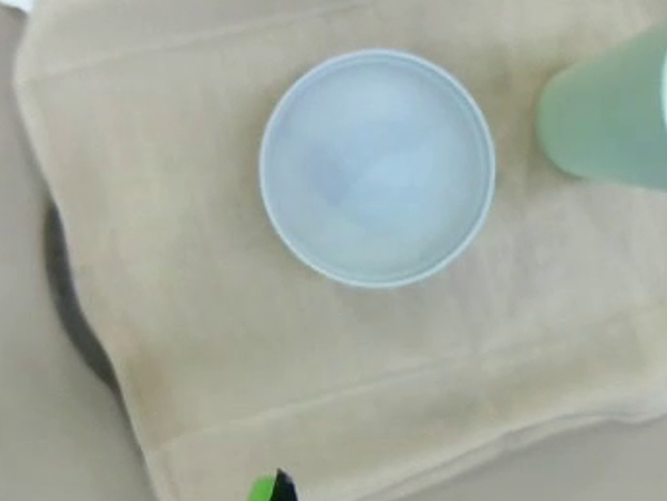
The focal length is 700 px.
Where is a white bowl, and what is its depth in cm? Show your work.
Position in the image: (376, 144)
Endpoints: (377, 49), (377, 287)
Span in the image = 287 − 49 = 238 px
True span ≈ 12.5 cm
Depth = focal length × true span / span in the image = 700 × 12.5 / 238 = 36.8 cm
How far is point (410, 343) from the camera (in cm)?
40.5
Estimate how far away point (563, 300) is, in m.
0.435
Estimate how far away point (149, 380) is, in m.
0.355
